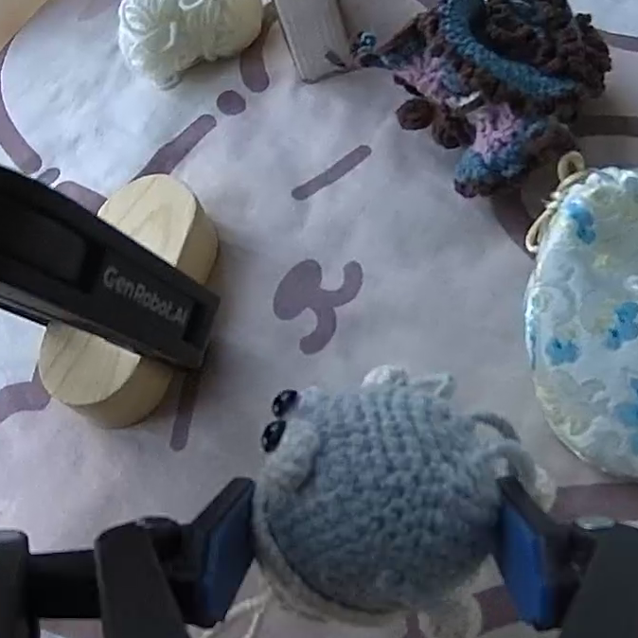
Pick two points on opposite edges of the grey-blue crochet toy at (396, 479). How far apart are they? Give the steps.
True span ≈ 4.7 cm
Edge pixels: (366, 623), (417, 380)
Span in pixels = √((417 - 366)² + (623 - 380)²) = 248 px
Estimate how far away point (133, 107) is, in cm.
30.0
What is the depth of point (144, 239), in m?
0.24
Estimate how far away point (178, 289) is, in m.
0.15
